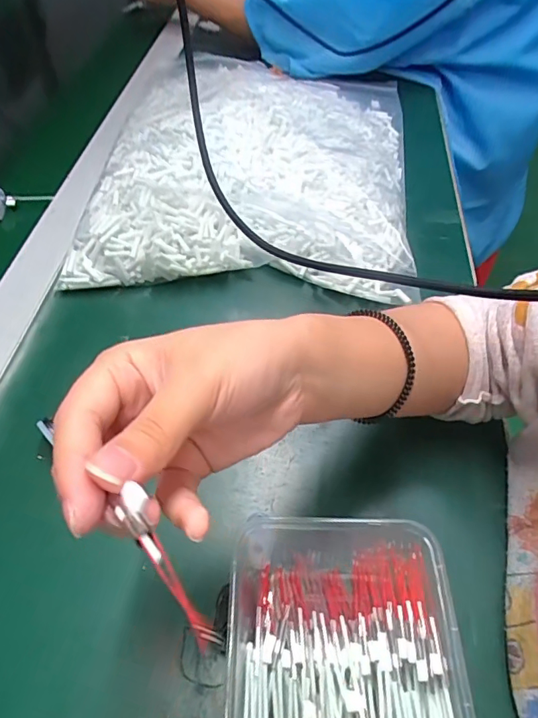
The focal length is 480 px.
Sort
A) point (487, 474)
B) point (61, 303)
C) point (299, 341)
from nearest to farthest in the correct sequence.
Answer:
point (299, 341)
point (487, 474)
point (61, 303)

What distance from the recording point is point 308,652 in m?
0.25

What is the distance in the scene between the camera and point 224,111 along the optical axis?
1.807 feet

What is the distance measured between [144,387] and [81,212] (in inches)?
13.71

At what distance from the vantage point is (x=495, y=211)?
36.41 inches

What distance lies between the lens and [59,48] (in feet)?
3.50

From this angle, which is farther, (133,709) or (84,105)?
(84,105)

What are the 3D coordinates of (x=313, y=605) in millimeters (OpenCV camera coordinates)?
(27, 150, 292)

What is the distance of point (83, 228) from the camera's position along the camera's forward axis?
448 mm

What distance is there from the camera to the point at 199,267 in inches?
17.37

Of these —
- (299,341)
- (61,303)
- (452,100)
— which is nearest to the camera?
(299,341)

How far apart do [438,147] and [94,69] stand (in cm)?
79.6

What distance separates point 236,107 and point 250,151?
7.8 cm

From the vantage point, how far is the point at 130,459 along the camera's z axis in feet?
0.47

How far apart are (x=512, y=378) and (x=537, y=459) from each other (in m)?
0.07

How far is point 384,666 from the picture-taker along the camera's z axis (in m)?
0.23

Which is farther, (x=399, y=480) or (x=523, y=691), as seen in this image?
(x=399, y=480)

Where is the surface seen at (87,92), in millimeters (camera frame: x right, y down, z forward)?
(-421, -615, 1109)

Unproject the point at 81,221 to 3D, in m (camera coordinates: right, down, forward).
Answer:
(-0.178, -0.130, 0.455)

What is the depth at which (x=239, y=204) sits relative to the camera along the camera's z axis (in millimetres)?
482

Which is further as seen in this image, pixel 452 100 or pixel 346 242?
pixel 452 100

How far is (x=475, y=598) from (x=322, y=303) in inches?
10.19

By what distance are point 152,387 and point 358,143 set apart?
0.47 metres
